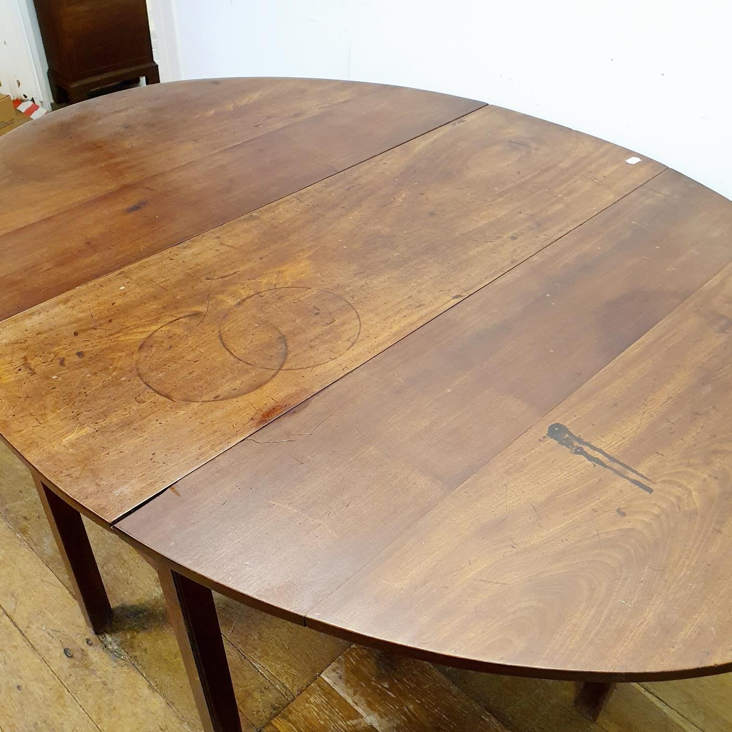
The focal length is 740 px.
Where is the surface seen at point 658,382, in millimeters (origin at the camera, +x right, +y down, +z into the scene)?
(321, 18, 805)

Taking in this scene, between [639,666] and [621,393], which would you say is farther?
[621,393]

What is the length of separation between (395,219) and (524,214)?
0.19 m

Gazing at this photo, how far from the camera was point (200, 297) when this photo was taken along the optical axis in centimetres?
92

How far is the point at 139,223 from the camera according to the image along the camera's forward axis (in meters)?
1.06

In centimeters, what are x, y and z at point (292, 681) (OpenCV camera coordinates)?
(-12, 53, 123)

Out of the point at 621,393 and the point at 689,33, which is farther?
the point at 689,33

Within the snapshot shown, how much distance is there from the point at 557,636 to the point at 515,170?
815 mm

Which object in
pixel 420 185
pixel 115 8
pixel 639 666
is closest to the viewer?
pixel 639 666

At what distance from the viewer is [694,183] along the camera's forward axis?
116cm

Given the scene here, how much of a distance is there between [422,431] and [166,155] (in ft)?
2.43

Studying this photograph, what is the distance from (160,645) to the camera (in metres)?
1.28

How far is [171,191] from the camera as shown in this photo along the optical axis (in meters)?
1.13

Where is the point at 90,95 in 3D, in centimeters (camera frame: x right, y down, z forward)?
(-112, -110, 301)

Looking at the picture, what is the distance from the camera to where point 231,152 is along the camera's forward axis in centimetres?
123

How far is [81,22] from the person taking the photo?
2.75m

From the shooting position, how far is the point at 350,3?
1.70 metres

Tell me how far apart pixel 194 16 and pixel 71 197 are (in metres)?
1.27

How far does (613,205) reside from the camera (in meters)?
1.11

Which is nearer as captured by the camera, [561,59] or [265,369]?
[265,369]

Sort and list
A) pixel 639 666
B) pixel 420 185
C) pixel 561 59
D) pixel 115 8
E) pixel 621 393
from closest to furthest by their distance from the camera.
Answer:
pixel 639 666 < pixel 621 393 < pixel 420 185 < pixel 561 59 < pixel 115 8

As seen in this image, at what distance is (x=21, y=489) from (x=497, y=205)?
1144 mm

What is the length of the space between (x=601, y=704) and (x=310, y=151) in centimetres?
101
